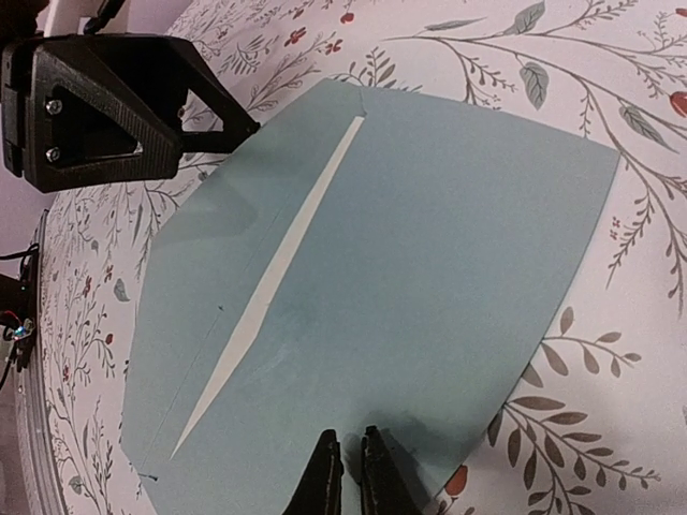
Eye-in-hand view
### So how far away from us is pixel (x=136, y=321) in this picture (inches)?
7.3 in.

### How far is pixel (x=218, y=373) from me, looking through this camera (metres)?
0.136 m.

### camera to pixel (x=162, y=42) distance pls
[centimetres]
15.4 cm.

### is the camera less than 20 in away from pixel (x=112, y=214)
Yes.

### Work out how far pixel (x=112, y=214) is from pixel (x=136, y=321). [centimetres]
13.3 cm.

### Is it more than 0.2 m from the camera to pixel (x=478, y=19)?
No.

